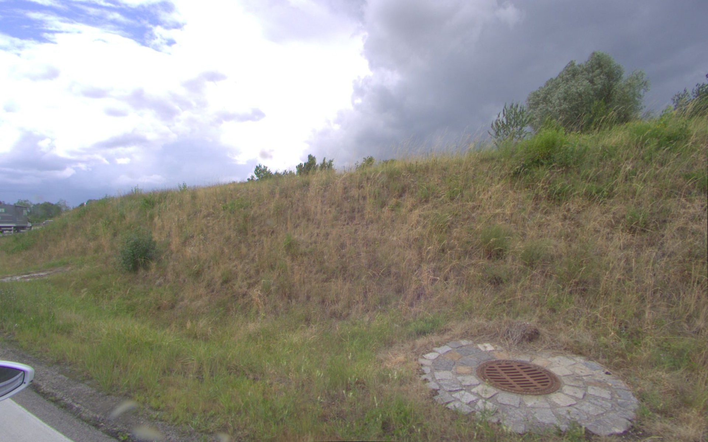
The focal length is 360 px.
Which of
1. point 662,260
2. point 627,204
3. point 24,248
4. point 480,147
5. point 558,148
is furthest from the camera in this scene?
point 24,248

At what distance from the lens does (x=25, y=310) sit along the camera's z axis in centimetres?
646

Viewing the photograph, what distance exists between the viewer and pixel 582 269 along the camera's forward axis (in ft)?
17.5

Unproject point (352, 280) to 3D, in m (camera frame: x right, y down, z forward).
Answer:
(-0.04, 1.00, 7.14)

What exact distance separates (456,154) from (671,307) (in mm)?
6788

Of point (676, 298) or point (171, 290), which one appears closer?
point (676, 298)

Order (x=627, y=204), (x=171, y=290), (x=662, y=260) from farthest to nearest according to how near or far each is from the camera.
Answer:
(x=171, y=290)
(x=627, y=204)
(x=662, y=260)

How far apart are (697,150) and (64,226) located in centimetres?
2775

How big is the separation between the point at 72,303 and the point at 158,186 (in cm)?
1080

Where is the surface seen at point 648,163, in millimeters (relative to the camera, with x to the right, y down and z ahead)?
(5778, -1215, 7124)

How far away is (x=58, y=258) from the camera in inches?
545

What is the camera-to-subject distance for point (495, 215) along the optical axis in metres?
7.39

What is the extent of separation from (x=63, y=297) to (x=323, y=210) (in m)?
6.74

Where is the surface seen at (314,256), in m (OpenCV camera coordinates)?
(-0.89, 0.62, 8.05)

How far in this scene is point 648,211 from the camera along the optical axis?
5.83m

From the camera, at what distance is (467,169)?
8770 mm

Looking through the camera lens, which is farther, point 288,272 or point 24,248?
point 24,248

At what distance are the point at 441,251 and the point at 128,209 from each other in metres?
15.8

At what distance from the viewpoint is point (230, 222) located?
1171cm

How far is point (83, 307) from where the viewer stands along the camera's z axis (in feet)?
26.3

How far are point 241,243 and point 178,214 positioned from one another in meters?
5.51

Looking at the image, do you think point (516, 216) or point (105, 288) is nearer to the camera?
point (516, 216)

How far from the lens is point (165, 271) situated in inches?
397
